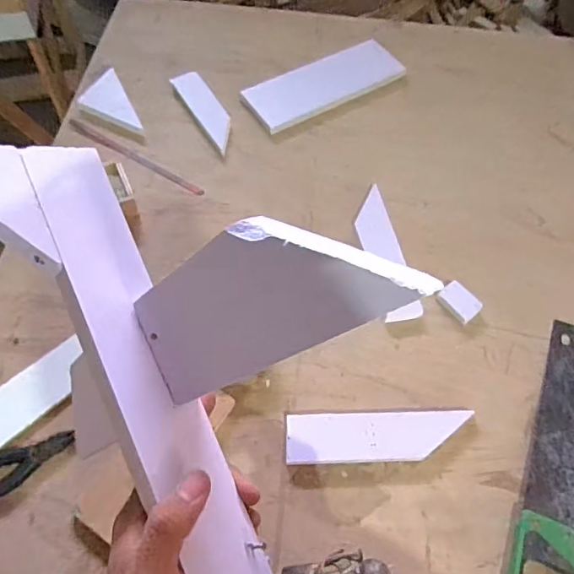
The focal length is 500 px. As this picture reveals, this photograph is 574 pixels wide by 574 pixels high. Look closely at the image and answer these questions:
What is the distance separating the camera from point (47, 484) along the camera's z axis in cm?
64.3

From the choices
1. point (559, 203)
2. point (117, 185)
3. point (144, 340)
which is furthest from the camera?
point (559, 203)

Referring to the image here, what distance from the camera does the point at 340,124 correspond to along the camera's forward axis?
982 mm

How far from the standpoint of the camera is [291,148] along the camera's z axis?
0.937 meters

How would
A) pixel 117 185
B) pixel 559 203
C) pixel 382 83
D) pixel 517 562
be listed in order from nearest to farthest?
pixel 517 562 → pixel 117 185 → pixel 559 203 → pixel 382 83

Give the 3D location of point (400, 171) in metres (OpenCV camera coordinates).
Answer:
(0.214, -0.217, 0.944)

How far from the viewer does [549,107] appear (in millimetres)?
1032

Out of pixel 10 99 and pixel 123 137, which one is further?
pixel 10 99

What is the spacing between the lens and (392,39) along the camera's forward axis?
3.754 feet

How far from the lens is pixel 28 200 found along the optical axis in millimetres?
297

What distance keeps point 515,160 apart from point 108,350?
2.985 ft

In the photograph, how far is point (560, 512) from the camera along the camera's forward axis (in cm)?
63.6

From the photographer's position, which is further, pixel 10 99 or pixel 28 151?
pixel 10 99

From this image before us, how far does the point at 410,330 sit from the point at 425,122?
18.74 inches

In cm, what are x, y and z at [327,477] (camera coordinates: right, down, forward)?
(5.3, 24.9, 65.6)

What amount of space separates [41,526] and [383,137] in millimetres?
852

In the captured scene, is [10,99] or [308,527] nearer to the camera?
[308,527]

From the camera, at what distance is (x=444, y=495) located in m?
0.654

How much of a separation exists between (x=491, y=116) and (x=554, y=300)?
43.3 centimetres

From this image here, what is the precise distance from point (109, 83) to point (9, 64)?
0.801 m

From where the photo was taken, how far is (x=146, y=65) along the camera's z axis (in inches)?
39.46

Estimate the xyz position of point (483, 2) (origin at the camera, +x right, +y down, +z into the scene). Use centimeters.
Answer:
(95.0, -137.9, 242.5)

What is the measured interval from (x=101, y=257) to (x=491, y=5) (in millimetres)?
2720
